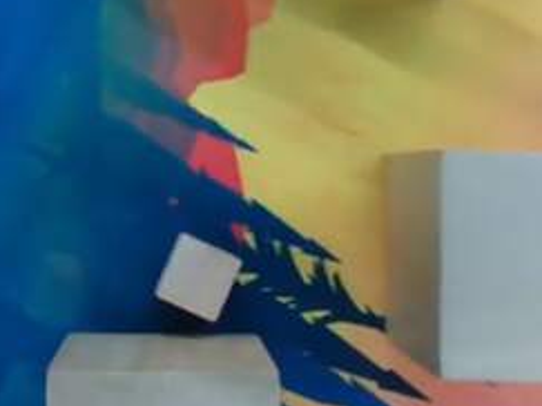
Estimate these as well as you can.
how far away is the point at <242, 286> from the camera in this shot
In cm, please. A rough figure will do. approximately 32 centimeters
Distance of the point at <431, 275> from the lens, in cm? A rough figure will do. approximately 28 centimeters
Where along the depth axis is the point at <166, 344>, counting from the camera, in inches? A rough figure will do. approximately 11 inches
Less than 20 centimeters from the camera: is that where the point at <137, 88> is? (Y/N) N
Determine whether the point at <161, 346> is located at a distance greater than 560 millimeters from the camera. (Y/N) N
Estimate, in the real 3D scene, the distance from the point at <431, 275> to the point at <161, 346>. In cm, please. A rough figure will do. approximately 8 centimeters
